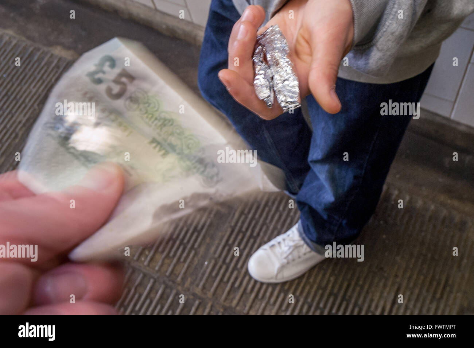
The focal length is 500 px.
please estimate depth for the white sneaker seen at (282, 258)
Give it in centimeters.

129.4 centimeters

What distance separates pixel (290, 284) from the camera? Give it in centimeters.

131.7 centimeters

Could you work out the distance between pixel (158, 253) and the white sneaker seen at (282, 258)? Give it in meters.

0.352 meters

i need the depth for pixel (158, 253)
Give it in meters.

1.389 meters

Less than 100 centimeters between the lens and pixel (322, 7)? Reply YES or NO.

YES

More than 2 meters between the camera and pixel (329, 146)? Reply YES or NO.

NO

